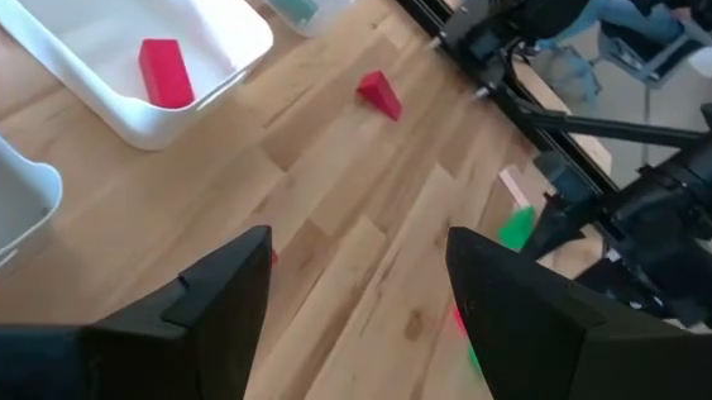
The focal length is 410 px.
Viewed through the wrist-mounted camera, the red block located at (170, 91) is displaced vertically from the gripper's boresight by 0.2 inches up.
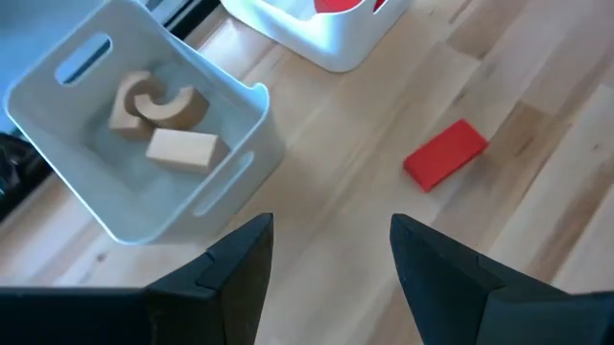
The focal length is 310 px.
Viewed through the wrist-mounted camera, the curved plain wood block located at (177, 115) is displaced vertically from the gripper's boresight by 0.4 inches up.
